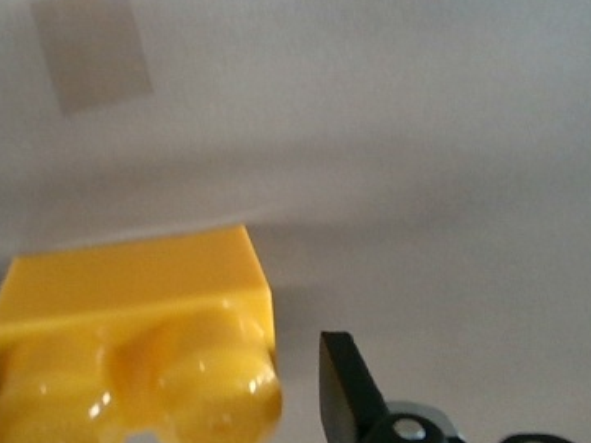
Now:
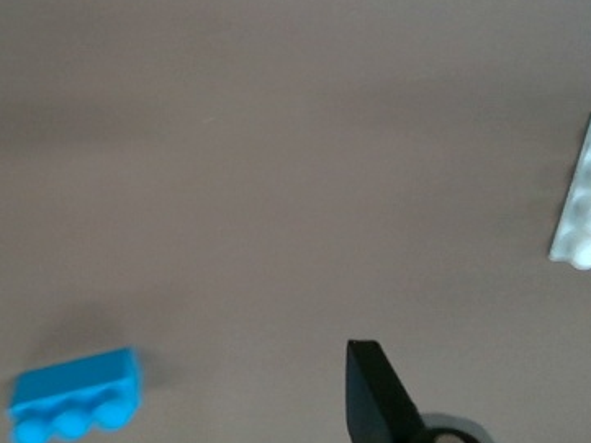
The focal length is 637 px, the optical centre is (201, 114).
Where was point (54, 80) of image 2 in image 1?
out of view
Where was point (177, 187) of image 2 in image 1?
out of view
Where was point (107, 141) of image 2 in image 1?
out of view
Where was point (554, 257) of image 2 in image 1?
out of view
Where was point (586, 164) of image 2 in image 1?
out of view
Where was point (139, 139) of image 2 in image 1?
out of view
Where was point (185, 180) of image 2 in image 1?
out of view
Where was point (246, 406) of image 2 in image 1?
out of view
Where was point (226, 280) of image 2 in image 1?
out of view
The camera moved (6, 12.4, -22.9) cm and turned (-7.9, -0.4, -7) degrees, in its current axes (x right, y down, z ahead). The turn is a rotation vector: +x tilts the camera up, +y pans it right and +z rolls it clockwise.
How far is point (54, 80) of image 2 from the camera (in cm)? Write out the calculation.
Match in image 1: out of view, so can't triangulate
Estimated depth ≈ 43.3 cm
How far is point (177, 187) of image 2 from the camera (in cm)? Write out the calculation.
Match in image 1: out of view, so can't triangulate
Estimated depth ≈ 46.7 cm
